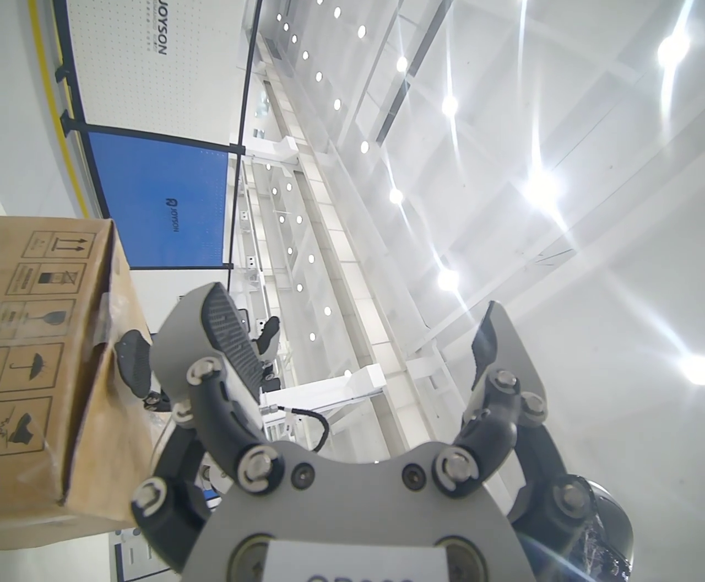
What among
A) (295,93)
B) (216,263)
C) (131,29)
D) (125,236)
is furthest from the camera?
(295,93)

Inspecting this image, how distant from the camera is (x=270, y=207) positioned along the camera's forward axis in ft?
29.443

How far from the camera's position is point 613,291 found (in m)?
3.439

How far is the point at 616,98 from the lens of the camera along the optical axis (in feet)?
10.032

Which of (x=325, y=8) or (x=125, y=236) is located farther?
(x=325, y=8)

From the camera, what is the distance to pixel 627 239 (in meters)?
3.264

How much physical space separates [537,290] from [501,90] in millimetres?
3373

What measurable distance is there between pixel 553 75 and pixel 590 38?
2.027 feet

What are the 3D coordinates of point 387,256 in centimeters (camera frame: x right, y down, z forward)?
(68.3, -82.5, 636.0)

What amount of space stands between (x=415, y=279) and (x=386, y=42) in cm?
552.4

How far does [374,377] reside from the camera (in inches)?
216.66

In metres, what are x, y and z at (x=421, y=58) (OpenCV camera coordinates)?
(1.273, -4.862, 5.253)

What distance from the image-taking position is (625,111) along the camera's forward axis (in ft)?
9.880

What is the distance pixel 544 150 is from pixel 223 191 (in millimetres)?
4505

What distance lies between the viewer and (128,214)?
2.202 m

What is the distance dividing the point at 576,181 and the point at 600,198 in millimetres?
409

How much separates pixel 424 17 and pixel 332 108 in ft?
11.443

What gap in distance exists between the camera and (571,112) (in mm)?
3496

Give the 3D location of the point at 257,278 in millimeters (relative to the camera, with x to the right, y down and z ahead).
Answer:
(-2959, -356, 7598)

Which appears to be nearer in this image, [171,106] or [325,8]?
[171,106]

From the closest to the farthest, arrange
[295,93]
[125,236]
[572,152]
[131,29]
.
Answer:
1. [131,29]
2. [125,236]
3. [572,152]
4. [295,93]

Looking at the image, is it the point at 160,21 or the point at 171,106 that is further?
the point at 171,106

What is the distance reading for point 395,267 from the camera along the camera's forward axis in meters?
6.267
